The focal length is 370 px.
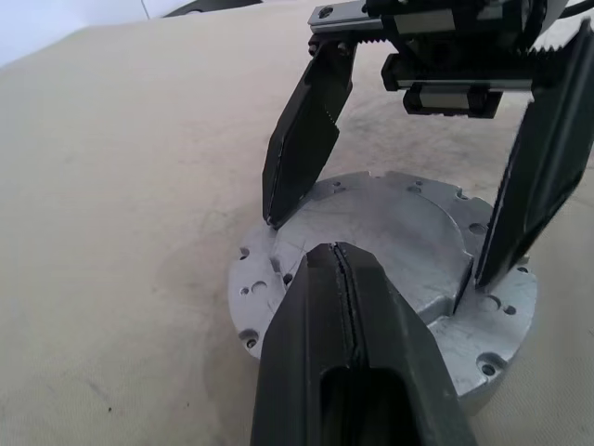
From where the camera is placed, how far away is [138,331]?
0.446ft

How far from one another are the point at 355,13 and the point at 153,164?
0.149 metres

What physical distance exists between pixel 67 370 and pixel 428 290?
0.418ft

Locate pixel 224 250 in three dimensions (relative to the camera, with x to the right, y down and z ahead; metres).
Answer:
(-0.032, 0.011, 0.161)

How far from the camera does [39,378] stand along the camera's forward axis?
0.127m

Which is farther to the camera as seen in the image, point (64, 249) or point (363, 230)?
point (64, 249)

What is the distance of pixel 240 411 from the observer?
0.110 m

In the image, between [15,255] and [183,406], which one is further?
[15,255]

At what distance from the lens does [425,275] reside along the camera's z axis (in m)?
0.107

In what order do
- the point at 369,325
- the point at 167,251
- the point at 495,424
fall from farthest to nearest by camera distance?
1. the point at 167,251
2. the point at 495,424
3. the point at 369,325

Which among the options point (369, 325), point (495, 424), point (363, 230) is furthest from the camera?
point (363, 230)

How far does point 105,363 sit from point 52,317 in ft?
0.128

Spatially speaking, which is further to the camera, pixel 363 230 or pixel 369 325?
pixel 363 230

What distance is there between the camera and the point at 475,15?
3.96 inches

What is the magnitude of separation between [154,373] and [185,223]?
0.250 feet

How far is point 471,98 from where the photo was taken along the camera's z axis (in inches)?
4.73

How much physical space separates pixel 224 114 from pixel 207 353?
0.596 feet

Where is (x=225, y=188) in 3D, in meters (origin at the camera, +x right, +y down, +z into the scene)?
(-0.038, -0.020, 0.194)

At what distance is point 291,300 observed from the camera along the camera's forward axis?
2.87 inches

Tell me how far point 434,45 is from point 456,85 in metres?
0.015

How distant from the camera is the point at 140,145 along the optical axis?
0.795ft

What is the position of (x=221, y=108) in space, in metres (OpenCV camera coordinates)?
(-0.055, -0.086, 0.265)

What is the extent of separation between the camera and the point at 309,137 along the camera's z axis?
144 millimetres
